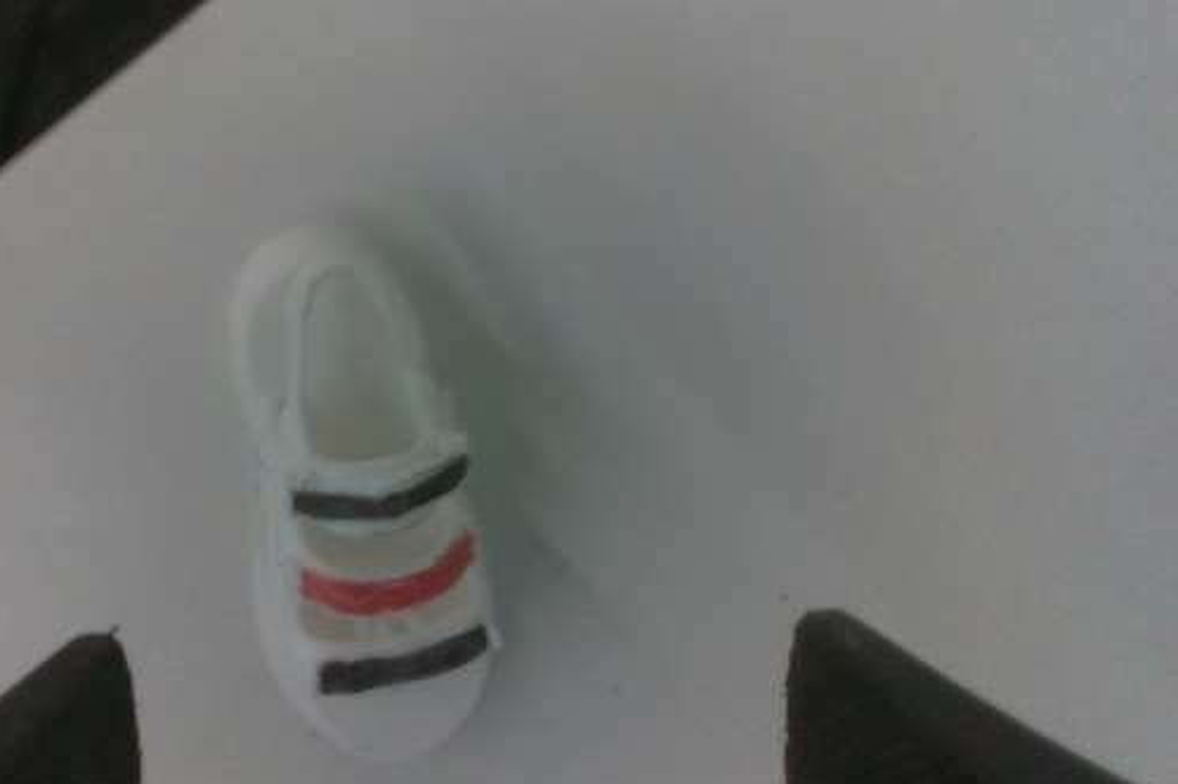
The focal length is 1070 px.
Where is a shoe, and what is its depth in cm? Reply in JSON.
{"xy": [364, 532], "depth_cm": 25.5}
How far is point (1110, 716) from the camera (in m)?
0.33
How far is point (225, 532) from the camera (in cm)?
26.7
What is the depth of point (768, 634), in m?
0.30
